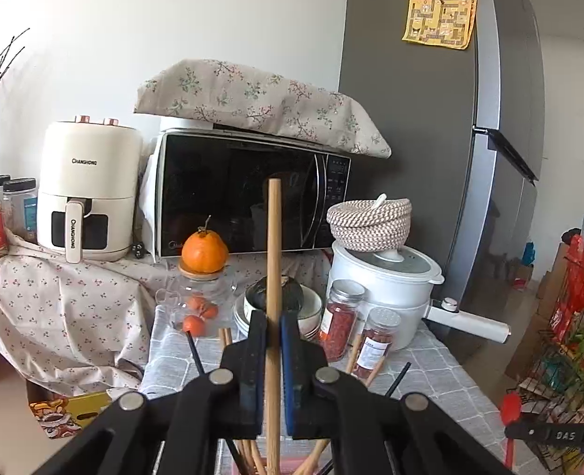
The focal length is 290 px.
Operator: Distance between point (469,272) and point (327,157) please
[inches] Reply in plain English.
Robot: Around 17.6 inches, point to point.
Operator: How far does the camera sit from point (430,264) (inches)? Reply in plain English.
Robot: The depth is 22.0 inches.
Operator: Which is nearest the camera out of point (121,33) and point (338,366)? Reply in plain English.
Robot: Should be point (338,366).
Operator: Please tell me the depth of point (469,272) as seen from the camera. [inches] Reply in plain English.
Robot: Approximately 24.0 inches.
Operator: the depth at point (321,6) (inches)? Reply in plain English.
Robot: 33.0 inches, roughly.
